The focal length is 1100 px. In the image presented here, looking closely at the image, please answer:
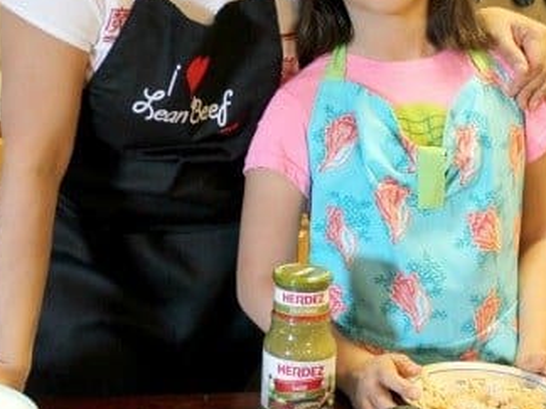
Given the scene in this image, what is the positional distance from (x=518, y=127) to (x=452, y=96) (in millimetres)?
90

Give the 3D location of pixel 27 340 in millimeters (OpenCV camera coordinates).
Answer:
(-273, 151, 1238)

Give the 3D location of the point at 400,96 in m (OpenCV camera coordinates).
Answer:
(0.15, -0.13, 1.29)

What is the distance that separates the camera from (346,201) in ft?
4.03

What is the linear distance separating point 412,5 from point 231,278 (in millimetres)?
421

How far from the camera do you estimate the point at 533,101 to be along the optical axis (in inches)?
51.5

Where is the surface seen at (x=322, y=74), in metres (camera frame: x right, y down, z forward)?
(0.06, -0.15, 1.30)

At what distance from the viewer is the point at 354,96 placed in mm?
1266

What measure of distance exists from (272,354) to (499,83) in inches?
20.1

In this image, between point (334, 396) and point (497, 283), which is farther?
point (497, 283)

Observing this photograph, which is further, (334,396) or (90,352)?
(90,352)

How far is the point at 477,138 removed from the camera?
125cm

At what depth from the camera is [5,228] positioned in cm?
125

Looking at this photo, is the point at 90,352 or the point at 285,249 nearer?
the point at 285,249

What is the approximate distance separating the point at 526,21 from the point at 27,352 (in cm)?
72

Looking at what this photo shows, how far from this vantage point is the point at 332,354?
994mm

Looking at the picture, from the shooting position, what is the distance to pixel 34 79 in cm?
126

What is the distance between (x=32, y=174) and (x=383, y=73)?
42 centimetres

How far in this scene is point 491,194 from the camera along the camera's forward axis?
125 cm

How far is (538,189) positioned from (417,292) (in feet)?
0.77

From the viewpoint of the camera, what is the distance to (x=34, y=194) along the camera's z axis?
1257mm
